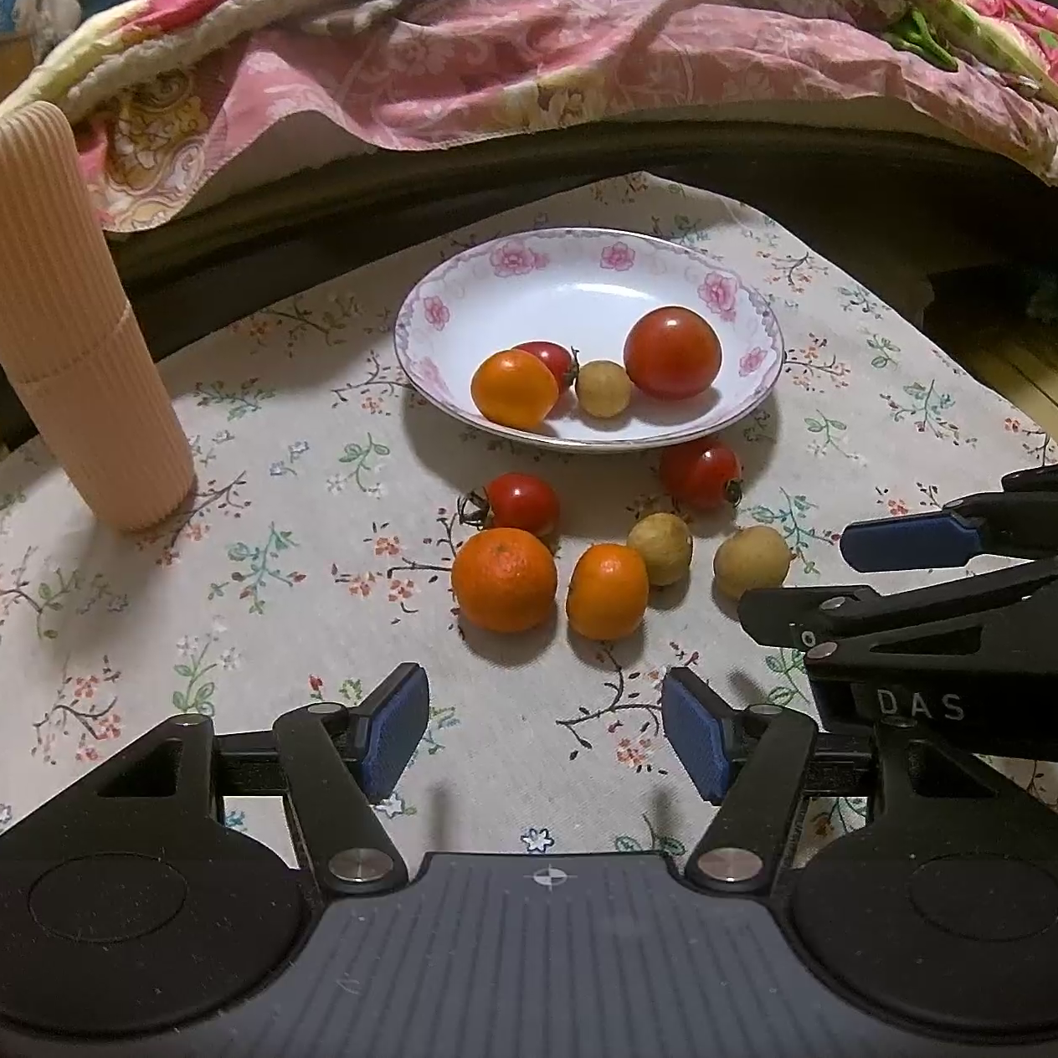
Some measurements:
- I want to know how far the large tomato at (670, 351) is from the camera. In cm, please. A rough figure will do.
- From the viewpoint of this photo, the large tomato at (670, 351) is 26 centimetres away.
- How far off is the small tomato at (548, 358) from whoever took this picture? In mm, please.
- In camera coordinates, the small tomato at (548, 358) has a depth of 268 millimetres.
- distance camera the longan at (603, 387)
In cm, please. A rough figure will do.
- Along the camera's viewing axis, the longan at (603, 387) is 27 centimetres out.
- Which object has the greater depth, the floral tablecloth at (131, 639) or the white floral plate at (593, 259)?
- Depth comparison of the floral tablecloth at (131, 639) and the white floral plate at (593, 259): the farther is the white floral plate.
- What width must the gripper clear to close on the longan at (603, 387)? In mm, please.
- A grasp on the longan at (603, 387) requires a jaw opening of about 25 millimetres.
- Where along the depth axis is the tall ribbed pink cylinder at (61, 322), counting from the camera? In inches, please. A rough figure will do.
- The tall ribbed pink cylinder at (61, 322) has a depth from the camera of 6 inches.
